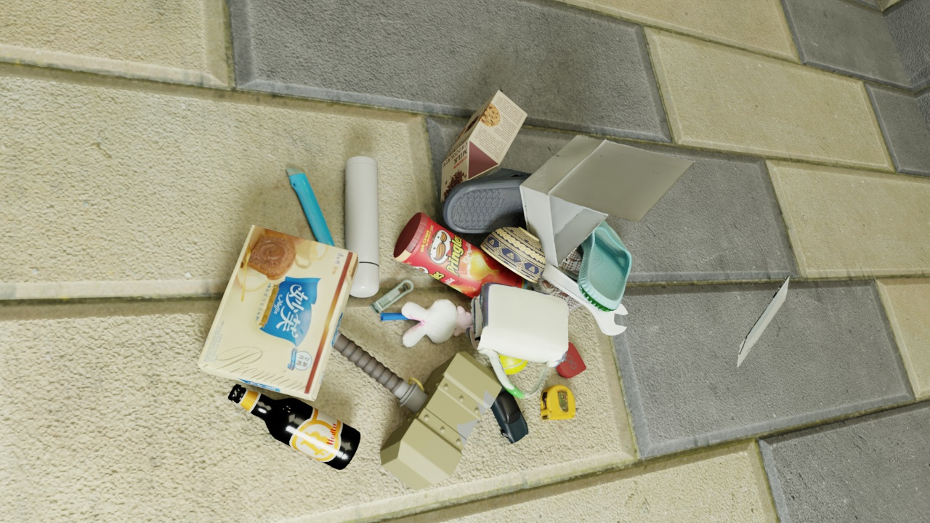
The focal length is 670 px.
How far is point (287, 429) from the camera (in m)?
0.866
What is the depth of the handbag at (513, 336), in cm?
102.9
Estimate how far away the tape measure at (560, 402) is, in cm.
114.3
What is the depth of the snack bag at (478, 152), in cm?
118.5
